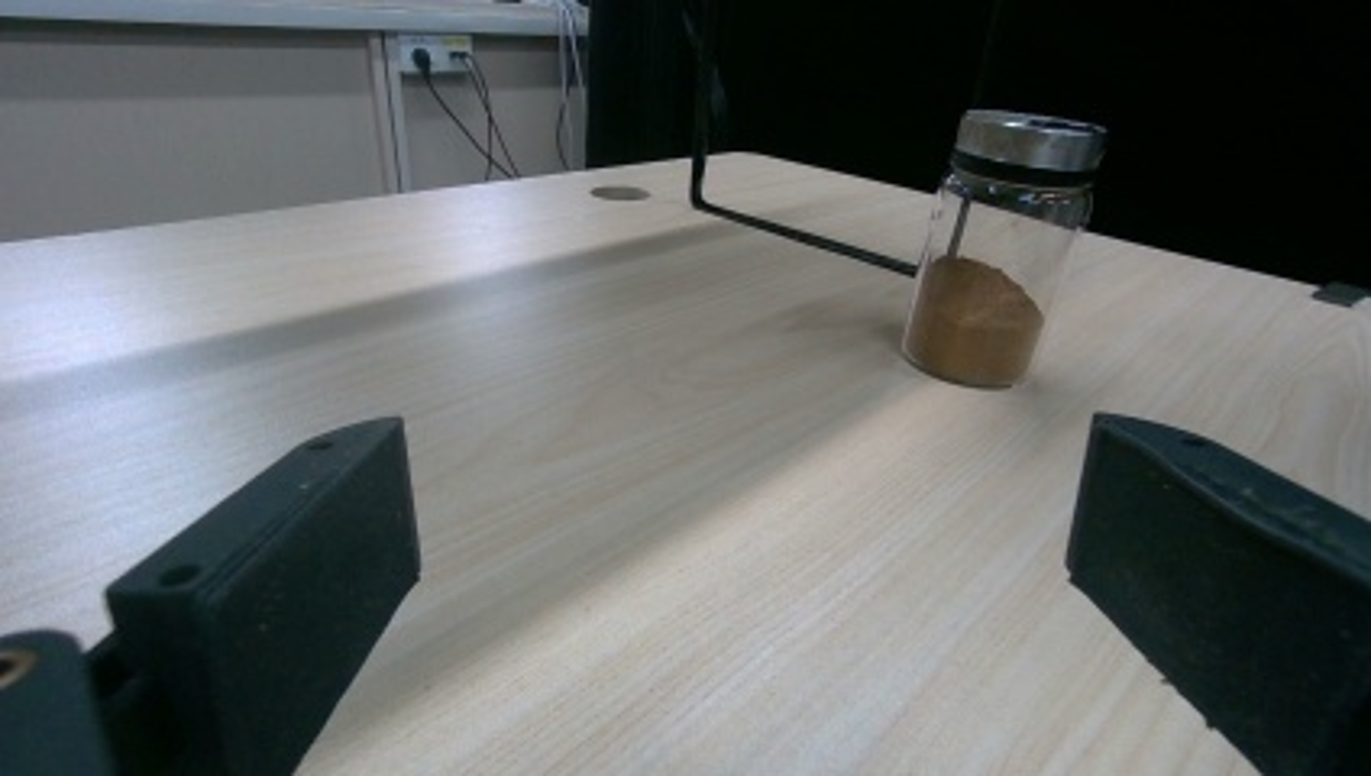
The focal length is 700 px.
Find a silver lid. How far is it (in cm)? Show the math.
Pixel: (1010, 137)
Edge pixels: (958, 130), (1099, 150)
Span in the image = sqrt((1099 - 958)^2 + (150 - 130)^2) = 142 px
Actual span: about 5.1 cm
Distance = focal length * actual span / span in the image = 700 * 5.1 / 142 = 25.1 cm
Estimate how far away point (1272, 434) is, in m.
0.29
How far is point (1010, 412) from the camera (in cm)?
28.9
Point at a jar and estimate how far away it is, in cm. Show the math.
Pixel: (1010, 208)
Edge pixels: (968, 382), (1034, 118)
Span in the image = sqrt((1034 - 968)^2 + (382 - 118)^2) = 272 px
Actual span: about 10.7 cm
Distance = focal length * actual span / span in the image = 700 * 10.7 / 272 = 27.5 cm
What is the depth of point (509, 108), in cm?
177.4
